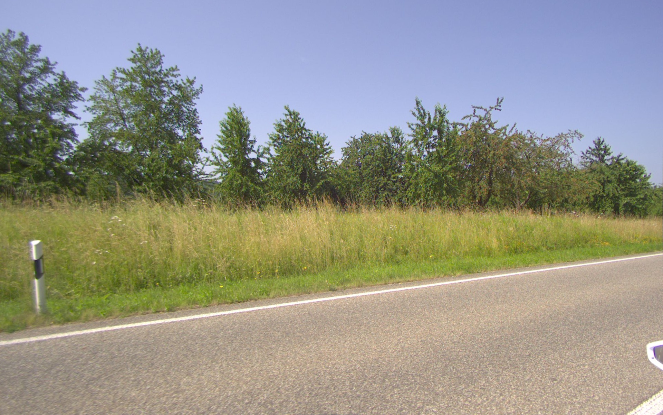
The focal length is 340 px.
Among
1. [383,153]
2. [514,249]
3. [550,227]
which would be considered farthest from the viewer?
[383,153]

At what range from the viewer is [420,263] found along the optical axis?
929 centimetres

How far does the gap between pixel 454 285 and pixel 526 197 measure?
1335 inches

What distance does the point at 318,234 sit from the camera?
30.9 feet

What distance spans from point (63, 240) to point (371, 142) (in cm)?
3652

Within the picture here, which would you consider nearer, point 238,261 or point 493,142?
point 238,261

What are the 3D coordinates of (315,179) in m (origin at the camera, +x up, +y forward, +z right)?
(2.46, 28.65, -1.58)

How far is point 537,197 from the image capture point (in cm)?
3897

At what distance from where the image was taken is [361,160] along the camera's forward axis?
36.8 m

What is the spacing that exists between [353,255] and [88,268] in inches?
243

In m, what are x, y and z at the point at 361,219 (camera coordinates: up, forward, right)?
(-0.35, 12.83, 1.02)

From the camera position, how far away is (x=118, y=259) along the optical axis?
6698mm

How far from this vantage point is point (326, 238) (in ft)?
31.7

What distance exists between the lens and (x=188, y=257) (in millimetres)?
7464

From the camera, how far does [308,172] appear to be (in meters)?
27.3

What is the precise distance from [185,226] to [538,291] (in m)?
7.72

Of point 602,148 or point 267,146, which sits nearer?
point 267,146

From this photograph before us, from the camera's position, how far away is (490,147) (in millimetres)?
26777

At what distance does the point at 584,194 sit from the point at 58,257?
46421mm

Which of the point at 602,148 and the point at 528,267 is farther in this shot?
the point at 602,148

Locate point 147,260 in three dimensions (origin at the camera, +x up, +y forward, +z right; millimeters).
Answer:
(-999, 7065, -3882)

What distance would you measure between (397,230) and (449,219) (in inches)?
175

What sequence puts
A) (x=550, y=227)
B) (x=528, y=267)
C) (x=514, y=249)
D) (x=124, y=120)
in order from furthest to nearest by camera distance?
1. (x=124, y=120)
2. (x=550, y=227)
3. (x=514, y=249)
4. (x=528, y=267)
